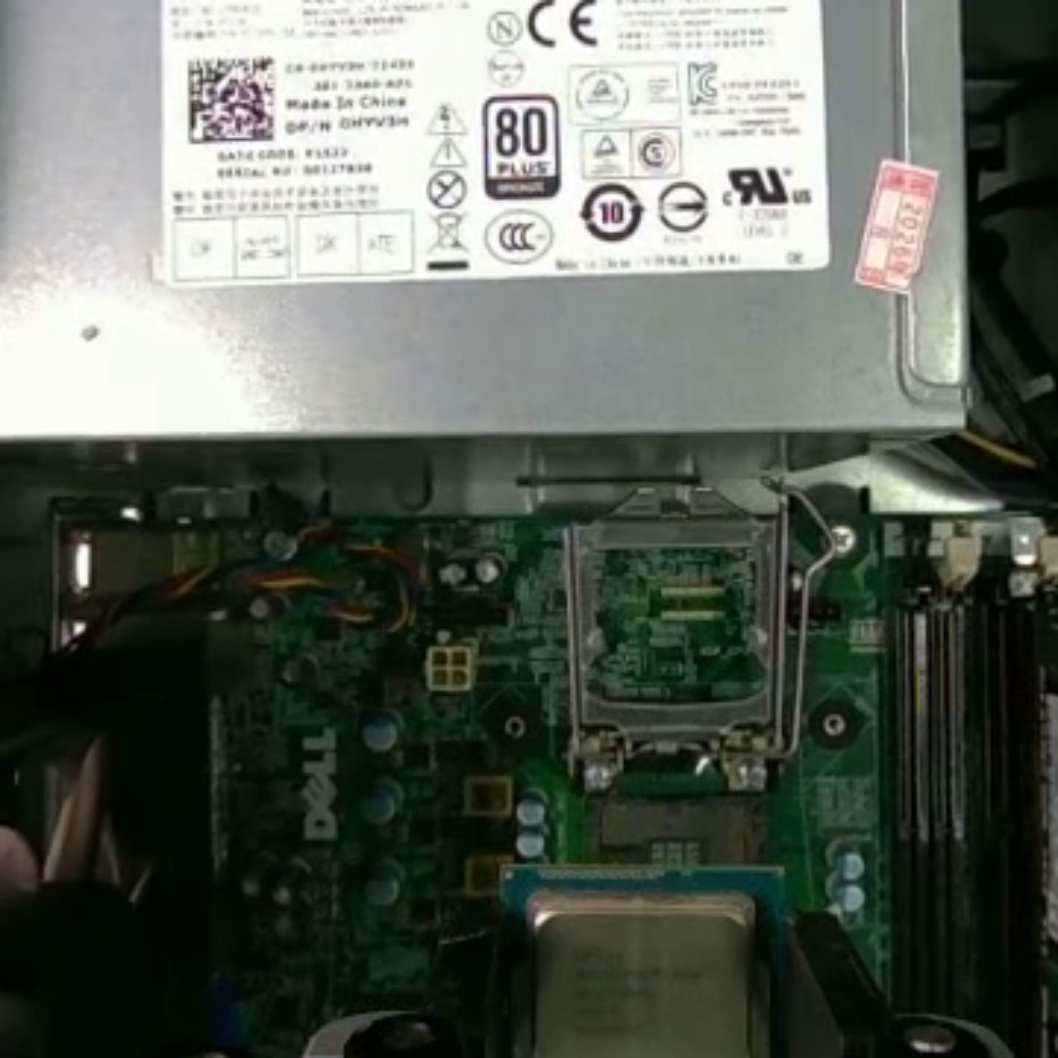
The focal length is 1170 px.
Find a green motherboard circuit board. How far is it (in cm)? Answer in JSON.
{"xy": [377, 715], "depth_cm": 27.4}
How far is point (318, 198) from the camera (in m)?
0.136
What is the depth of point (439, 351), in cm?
13.5
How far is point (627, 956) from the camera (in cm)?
15.1
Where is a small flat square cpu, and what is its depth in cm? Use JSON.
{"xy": [642, 1012], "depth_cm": 15.1}
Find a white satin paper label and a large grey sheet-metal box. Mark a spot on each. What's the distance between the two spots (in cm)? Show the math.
White satin paper label: pixel (521, 98), depth ≈ 13.6 cm
Large grey sheet-metal box: pixel (404, 362), depth ≈ 13.5 cm
Difference in the image plane ≈ 3.4 cm
Depth difference = 13.6 - 13.5 = 0.1 cm
Distance = √(difference in the image plane² + depth difference²) = √(3.4² + 0.1²) = 3.4 cm
